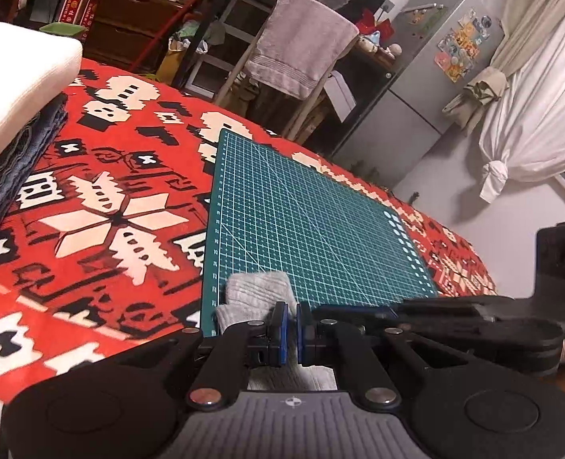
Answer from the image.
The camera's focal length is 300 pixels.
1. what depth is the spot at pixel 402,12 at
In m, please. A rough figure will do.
1.4
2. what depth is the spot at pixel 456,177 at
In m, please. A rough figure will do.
1.5
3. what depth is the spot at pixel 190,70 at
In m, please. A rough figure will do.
1.5
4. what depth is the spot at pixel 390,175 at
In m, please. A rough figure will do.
1.8
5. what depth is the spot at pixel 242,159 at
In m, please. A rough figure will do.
0.3
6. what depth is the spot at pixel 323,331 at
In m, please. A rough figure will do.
0.1
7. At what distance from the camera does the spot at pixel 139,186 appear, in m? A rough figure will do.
0.2
